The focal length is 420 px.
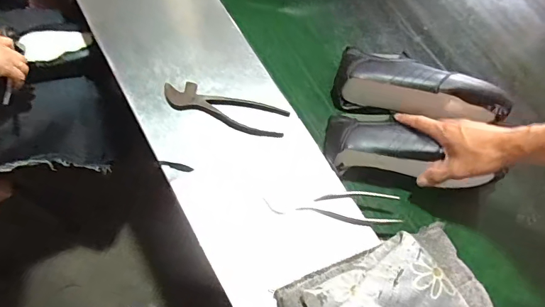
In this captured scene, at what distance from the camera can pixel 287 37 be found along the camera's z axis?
75.6cm

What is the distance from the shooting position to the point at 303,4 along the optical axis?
810 millimetres

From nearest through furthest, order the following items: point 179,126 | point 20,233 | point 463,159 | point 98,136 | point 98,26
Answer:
point 463,159, point 179,126, point 98,26, point 98,136, point 20,233

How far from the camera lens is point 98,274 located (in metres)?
1.29

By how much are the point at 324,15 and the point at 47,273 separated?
3.575ft

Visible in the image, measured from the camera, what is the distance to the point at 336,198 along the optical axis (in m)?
0.60

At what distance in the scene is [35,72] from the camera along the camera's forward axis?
80.4cm

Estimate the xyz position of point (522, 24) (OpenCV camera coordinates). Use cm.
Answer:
(49.5, -25.5, 82.4)

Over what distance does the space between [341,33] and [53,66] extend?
1.837 feet

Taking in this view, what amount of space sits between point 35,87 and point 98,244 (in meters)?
0.64

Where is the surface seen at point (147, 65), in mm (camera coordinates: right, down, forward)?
(-205, -144, 686)

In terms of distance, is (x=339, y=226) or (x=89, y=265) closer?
(x=339, y=226)

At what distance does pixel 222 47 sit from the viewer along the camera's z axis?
712 millimetres

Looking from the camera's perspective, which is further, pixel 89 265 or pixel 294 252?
pixel 89 265

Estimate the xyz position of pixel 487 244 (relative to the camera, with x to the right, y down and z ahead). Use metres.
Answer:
(0.317, 0.133, 0.614)

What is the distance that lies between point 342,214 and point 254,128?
184 mm

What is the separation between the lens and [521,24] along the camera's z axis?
0.82 metres

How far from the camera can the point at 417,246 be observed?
52.7 centimetres

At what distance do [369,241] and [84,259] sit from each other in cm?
101.9

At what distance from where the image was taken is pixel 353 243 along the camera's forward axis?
58.6 centimetres

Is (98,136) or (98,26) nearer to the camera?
(98,26)

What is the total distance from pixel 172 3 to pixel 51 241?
874 millimetres

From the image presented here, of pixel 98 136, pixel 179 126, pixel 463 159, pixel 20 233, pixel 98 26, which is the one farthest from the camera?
pixel 20 233
